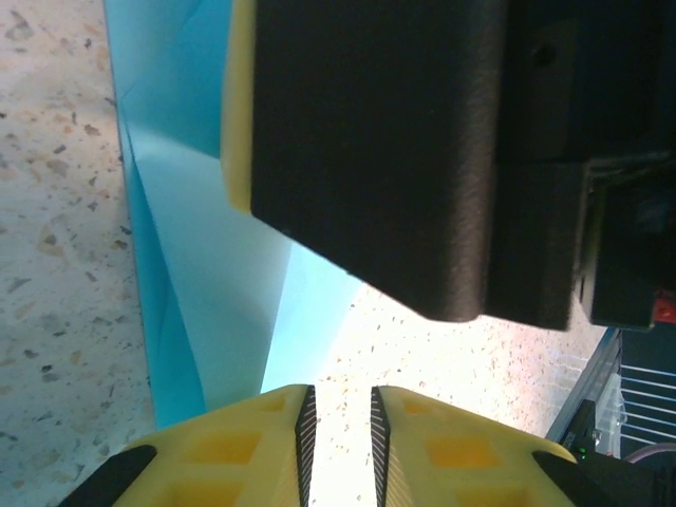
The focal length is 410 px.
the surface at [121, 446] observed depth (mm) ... 89
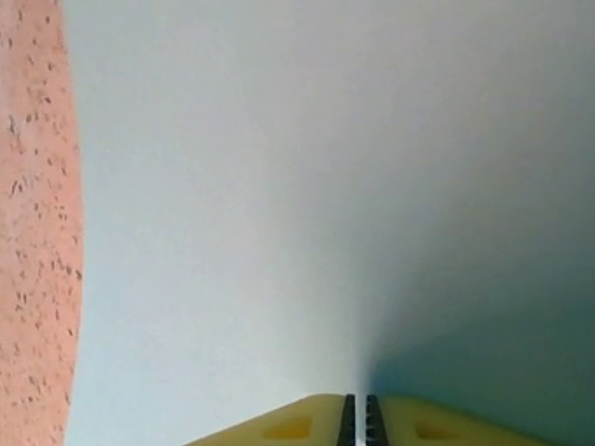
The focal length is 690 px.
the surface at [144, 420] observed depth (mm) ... 154
